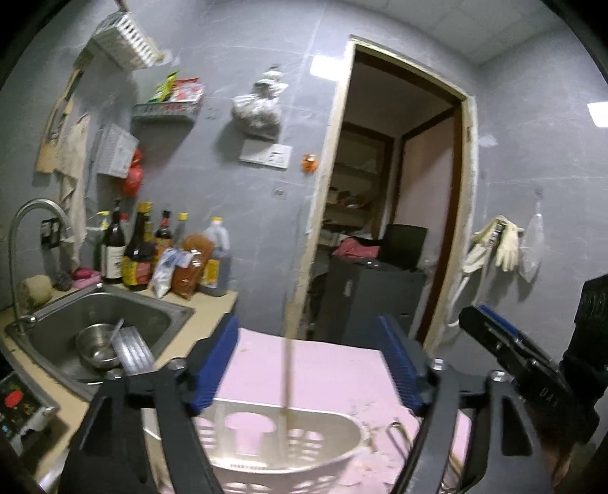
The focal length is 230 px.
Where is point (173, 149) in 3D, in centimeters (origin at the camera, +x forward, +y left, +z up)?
(70.2, 49.1, 39.6)

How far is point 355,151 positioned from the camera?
2.06 meters

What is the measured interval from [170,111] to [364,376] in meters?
0.96

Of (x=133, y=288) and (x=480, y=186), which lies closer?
(x=133, y=288)

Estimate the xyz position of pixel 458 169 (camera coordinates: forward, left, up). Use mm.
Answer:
(943, -785, 443)

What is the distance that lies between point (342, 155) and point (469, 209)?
1449 mm

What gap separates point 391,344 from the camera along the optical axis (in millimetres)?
100

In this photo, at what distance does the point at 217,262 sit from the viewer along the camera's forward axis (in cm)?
69.0

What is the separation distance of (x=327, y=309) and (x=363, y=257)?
54.3cm

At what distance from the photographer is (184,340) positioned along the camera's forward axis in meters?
0.42

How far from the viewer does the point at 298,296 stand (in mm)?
858

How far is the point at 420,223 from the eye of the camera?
59.86 inches

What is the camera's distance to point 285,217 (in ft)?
2.63

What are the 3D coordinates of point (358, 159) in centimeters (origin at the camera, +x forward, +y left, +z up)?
(208.1, -51.7, 94.1)

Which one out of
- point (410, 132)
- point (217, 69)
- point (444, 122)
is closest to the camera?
point (217, 69)

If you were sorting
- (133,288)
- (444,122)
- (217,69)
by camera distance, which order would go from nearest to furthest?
(133,288) → (217,69) → (444,122)

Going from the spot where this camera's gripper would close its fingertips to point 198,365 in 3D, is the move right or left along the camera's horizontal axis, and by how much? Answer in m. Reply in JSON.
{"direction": "left", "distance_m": 0.041}

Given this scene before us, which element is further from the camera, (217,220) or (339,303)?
(339,303)

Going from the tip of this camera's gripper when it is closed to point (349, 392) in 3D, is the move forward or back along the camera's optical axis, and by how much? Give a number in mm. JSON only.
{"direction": "forward", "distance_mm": 244}

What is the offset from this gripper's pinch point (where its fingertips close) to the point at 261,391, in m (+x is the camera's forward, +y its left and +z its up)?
(0.207, 0.073, -0.190)

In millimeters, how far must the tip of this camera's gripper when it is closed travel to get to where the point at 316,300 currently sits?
1738

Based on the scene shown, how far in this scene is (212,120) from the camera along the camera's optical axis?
70.6 centimetres

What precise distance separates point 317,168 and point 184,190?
19.12 inches

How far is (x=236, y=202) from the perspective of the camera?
0.77 m

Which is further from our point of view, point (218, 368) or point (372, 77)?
point (372, 77)

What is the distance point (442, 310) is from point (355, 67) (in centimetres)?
175.4

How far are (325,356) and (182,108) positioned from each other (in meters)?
0.86
